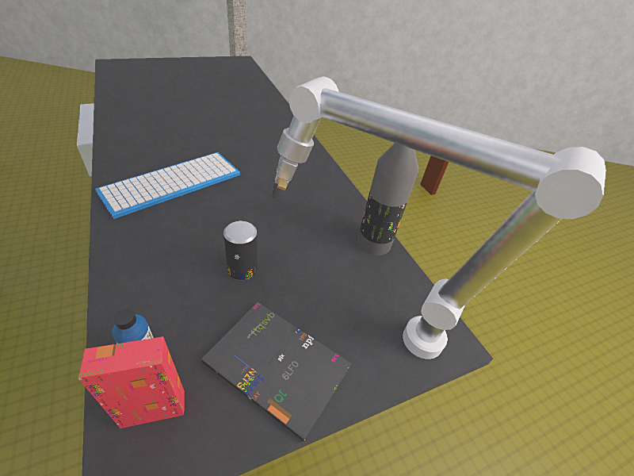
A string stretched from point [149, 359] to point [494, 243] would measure 19in.
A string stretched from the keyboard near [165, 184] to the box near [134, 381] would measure 25in.
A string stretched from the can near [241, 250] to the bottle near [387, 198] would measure 13in.
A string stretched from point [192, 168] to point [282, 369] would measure 26in.
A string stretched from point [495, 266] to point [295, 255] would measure 18in.
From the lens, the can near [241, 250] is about 27in away.
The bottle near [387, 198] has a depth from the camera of 29in.
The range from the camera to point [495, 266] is 19in.
